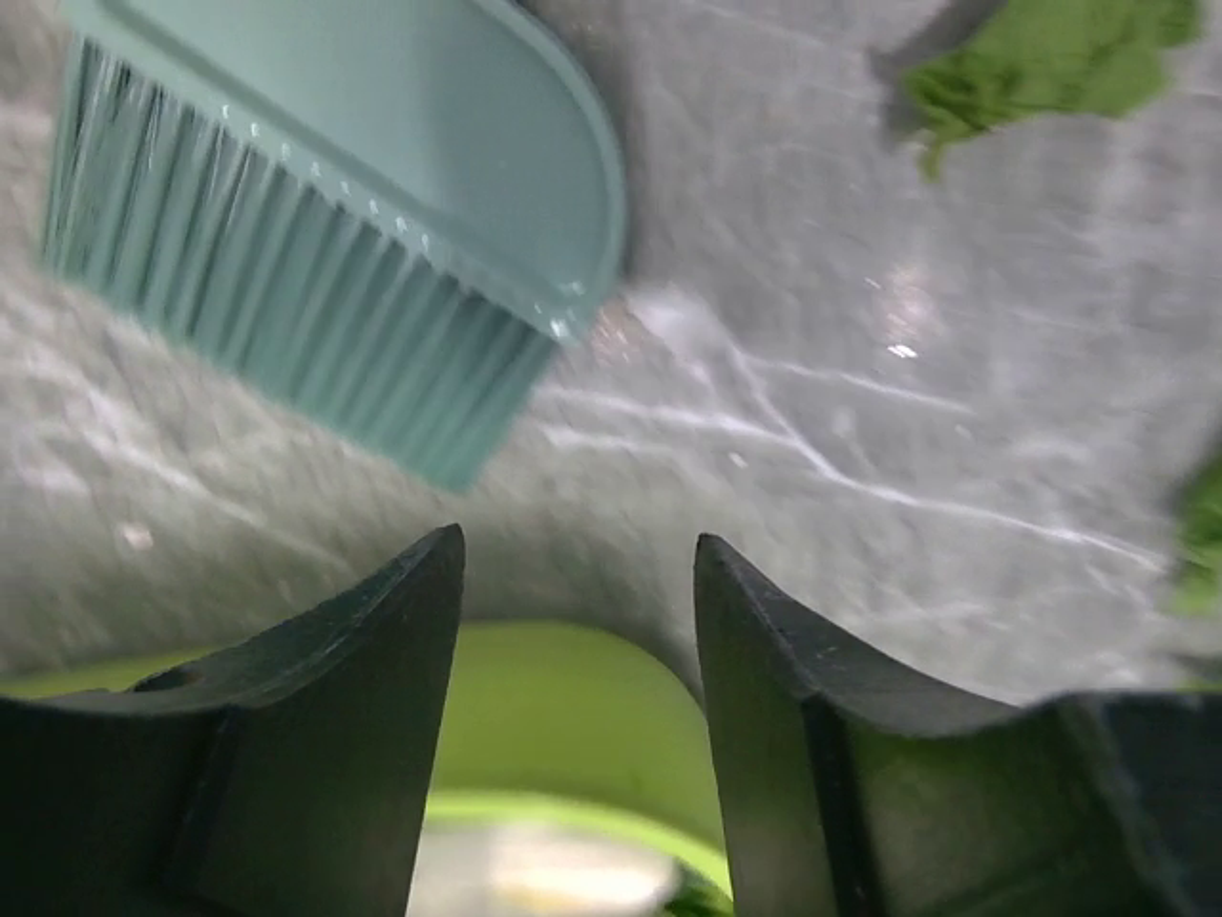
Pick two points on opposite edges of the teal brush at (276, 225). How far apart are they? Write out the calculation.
True span: about 13.6 cm
Edges: (49, 205), (619, 257)
Apparent span = sqrt((619 - 49)^2 + (257 - 205)^2) = 572 px
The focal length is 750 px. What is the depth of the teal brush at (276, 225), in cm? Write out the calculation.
Depth = focal length * true span / apparent span = 750 * 13.6 / 572 = 17.8 cm
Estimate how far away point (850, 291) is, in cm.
17.3
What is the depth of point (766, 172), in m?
0.159
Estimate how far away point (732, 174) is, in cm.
16.0
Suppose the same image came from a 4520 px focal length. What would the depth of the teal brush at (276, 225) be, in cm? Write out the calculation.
Depth = focal length * true span / apparent span = 4520 * 13.6 / 572 = 107.5 cm
